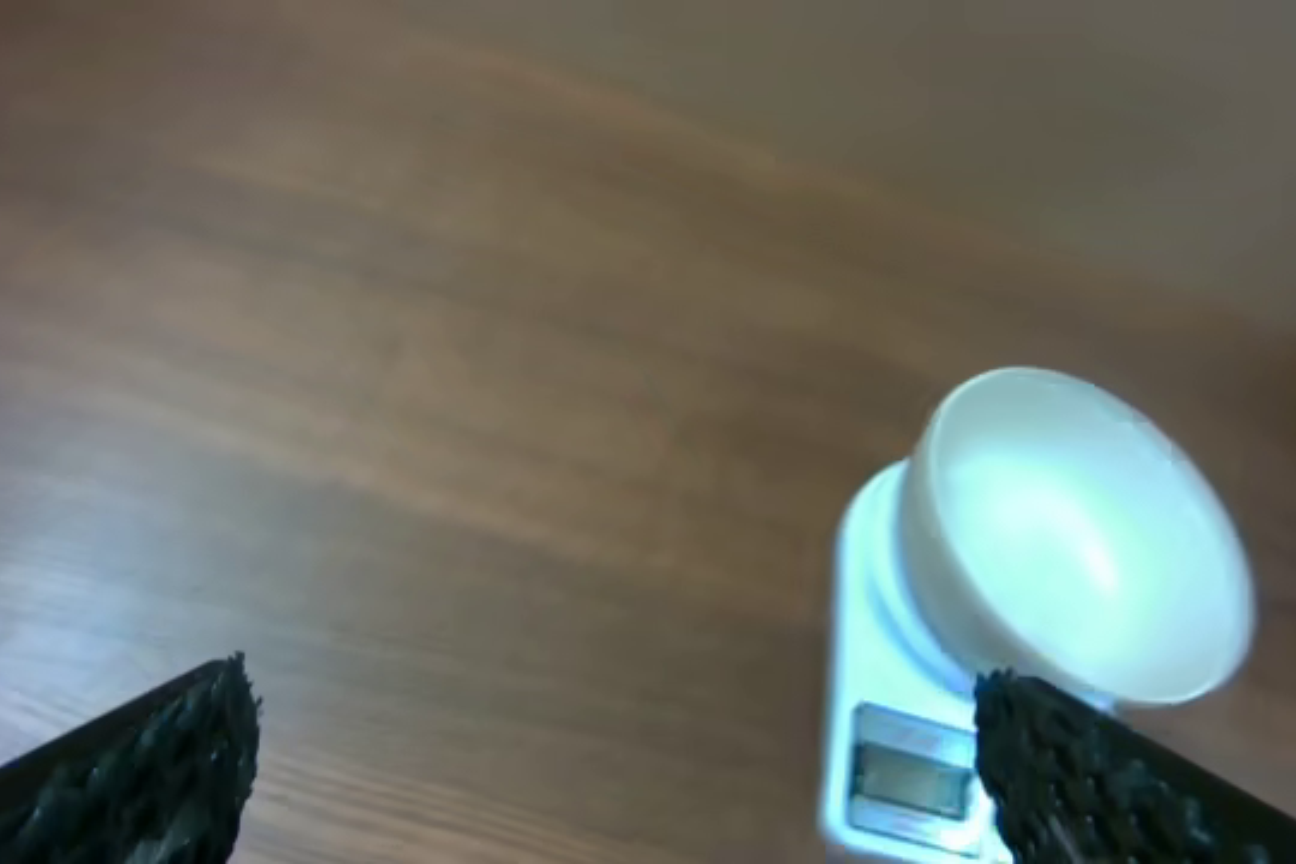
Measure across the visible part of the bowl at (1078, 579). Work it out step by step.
Physical size ≈ 17.2 cm
Opposite edges: (904, 496), (1250, 575)
Apparent size = √((1250 - 904)² + (575 - 496)²) = 355 px
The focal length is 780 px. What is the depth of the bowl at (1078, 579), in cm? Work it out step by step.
Distance = focal length · physical size / apparent size = 780 · 17.2 / 355 = 37.8 cm
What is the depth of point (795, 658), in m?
0.396
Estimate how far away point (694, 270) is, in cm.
52.3
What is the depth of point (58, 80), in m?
0.467
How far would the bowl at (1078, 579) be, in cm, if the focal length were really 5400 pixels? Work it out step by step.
Distance = focal length · physical size / apparent size = 5400 · 17.2 / 355 = 261.6 cm
